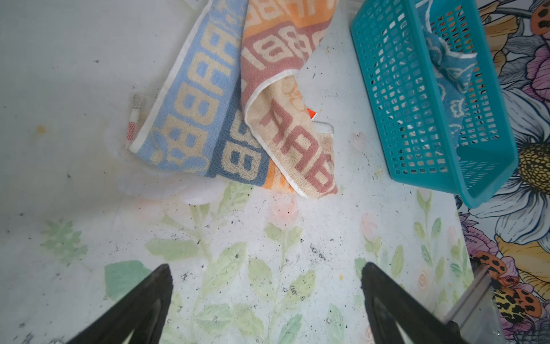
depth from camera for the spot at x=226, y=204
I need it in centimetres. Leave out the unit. 20.9
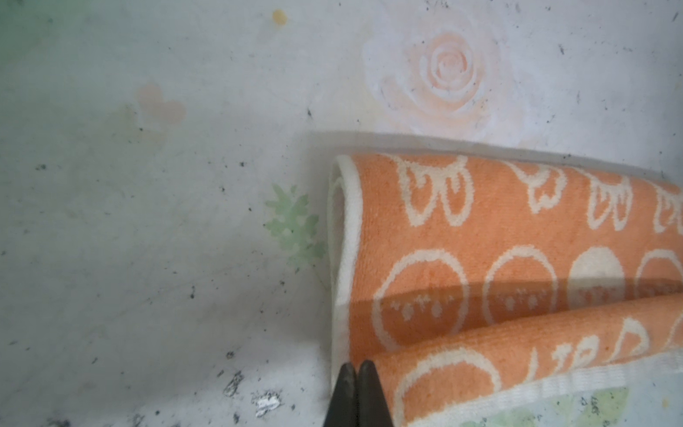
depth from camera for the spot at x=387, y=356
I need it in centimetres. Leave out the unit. 11.1
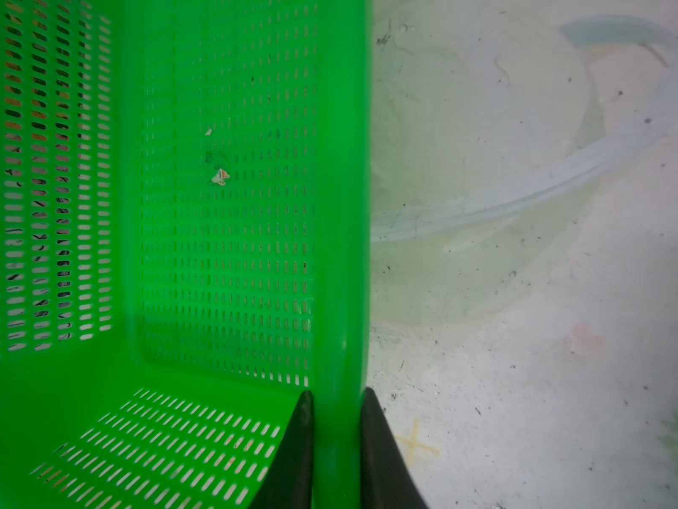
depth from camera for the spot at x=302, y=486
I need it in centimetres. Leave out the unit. 5.5
